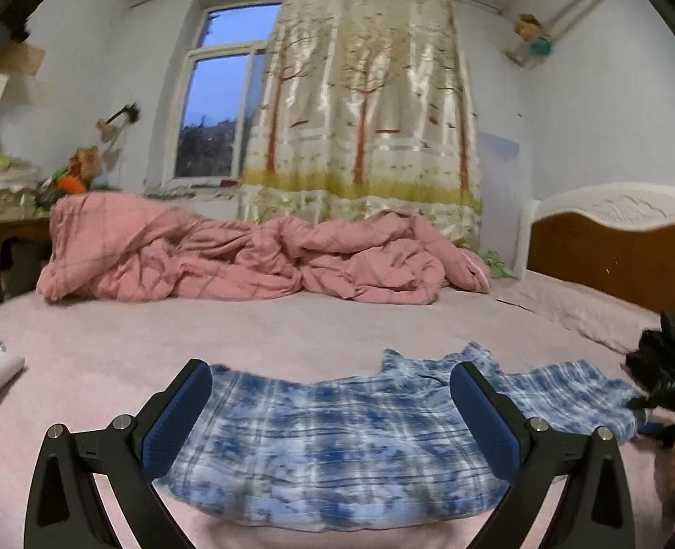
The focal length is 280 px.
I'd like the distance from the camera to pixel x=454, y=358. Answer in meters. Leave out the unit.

0.437

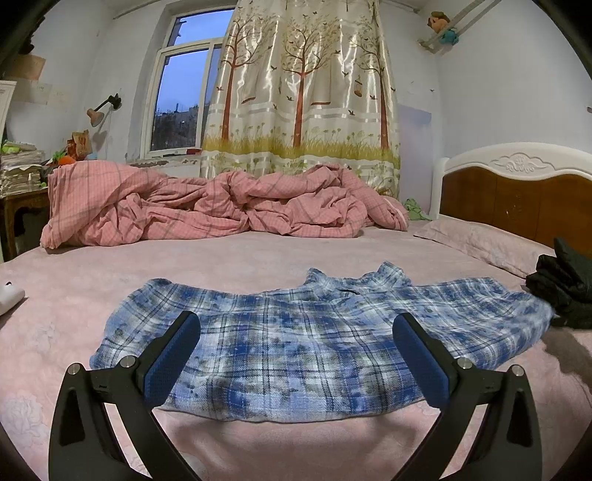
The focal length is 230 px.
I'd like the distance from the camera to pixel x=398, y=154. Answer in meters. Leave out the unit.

1.212

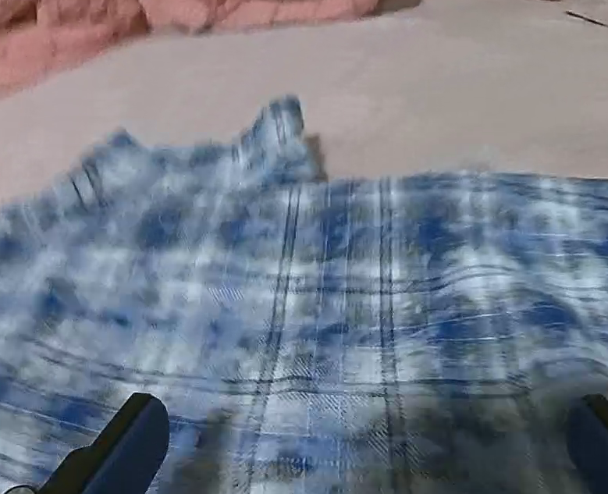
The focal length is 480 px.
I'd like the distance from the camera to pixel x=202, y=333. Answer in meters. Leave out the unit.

0.184

